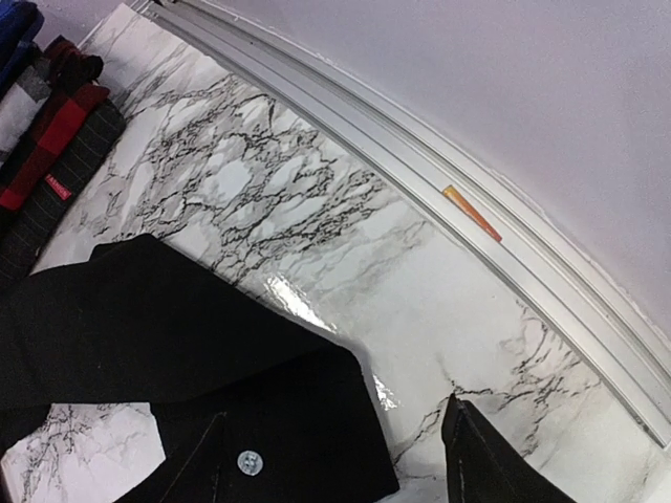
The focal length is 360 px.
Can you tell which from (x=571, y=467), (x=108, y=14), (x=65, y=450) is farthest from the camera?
(x=108, y=14)

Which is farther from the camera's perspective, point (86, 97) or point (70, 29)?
point (70, 29)

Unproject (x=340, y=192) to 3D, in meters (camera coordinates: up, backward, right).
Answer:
(0.026, -0.164, 0.006)

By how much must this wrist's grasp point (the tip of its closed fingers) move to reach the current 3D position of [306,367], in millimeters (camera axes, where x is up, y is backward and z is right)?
(4, -47, -9)

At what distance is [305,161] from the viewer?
17.4cm

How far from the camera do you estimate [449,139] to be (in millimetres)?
152

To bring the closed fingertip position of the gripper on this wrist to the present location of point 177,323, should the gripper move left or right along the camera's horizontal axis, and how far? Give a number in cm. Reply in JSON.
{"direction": "left", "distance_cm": 6.4}

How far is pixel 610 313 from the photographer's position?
4.53 inches

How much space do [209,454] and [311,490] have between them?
0.079 metres

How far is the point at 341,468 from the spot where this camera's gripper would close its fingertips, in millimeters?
49

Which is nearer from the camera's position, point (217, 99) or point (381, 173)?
point (381, 173)

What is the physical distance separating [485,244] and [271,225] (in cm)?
9.7

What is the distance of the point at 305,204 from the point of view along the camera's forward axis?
16.7cm

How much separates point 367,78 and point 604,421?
194mm

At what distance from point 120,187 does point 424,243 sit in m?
0.194

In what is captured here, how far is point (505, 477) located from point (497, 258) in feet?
0.321

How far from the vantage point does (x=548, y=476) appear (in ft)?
0.345

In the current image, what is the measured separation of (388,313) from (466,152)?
79 mm

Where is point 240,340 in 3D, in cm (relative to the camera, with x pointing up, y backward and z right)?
(-3.6, -13.5, -3.4)

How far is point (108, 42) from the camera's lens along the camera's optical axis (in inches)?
11.38

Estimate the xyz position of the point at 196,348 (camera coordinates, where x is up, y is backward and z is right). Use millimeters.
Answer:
(-40, -134, -52)

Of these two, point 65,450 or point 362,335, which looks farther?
point 65,450

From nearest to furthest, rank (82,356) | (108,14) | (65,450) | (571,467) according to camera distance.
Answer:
(571,467) → (82,356) → (65,450) → (108,14)

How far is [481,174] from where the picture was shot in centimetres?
14.6

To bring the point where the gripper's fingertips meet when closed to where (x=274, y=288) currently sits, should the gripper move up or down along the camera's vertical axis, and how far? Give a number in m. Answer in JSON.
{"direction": "up", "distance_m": 0.034}

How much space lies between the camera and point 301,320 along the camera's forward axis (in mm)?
154

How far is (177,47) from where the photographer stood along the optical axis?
239mm
